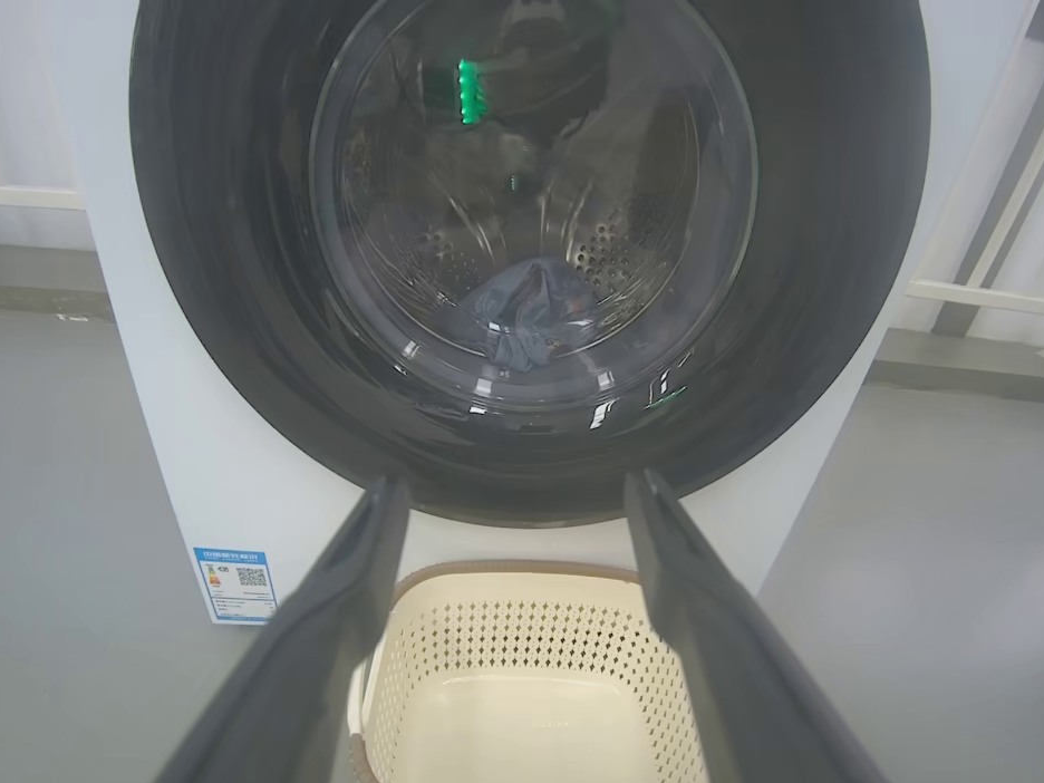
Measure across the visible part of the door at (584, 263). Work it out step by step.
Real size ≈ 47.7 cm
Endpoints: (162, 263), (900, 263)
Size in the image = 900 - 162 = 738 px
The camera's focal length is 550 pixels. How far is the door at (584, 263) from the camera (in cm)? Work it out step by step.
Depth = focal length · real size / size in the image = 550 · 47.7 / 738 = 35.5 cm
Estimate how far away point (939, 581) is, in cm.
79.4
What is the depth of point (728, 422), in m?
0.418
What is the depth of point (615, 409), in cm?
43.5
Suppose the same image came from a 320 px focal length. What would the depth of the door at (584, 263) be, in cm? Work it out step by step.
Depth = focal length · real size / size in the image = 320 · 47.7 / 738 = 20.7 cm
